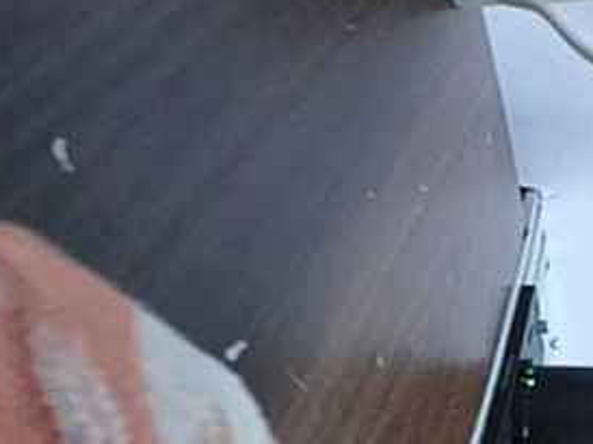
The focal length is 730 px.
**Question:** Estimate, in the real 3D scene, the distance from pixel (234, 200) to pixel (591, 442).
**Answer:** 31.5 centimeters.

**Question:** Guess how far pixel (591, 442) is from the lens.
**Answer:** 39.2 centimeters.

**Question:** Let me know the depth of pixel (267, 59).
**Answer:** 19.8 centimeters.

**Question:** Camera distance of pixel (485, 330)?
**Answer:** 40.3 centimeters.

**Question:** Tell me the distance from the viewpoint to pixel (234, 200).
**Answer:** 17.8 centimeters.

